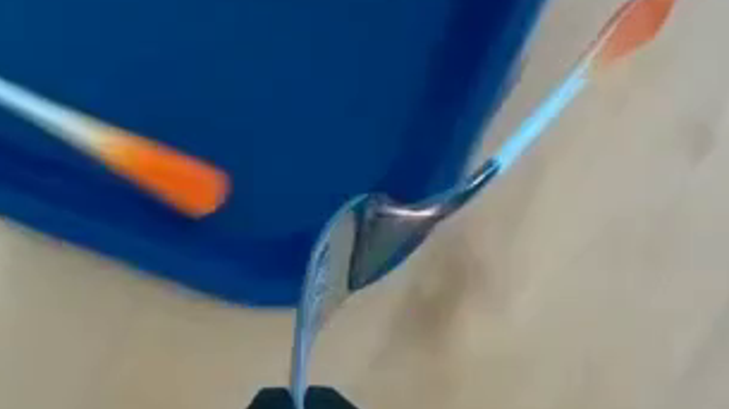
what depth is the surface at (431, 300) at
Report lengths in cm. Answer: approximately 31.0 cm
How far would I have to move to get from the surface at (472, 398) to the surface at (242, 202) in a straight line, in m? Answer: approximately 0.128 m
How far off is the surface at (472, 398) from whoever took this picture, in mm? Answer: approximately 324 mm
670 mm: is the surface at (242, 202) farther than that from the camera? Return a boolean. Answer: false
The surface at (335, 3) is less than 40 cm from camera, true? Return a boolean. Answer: true
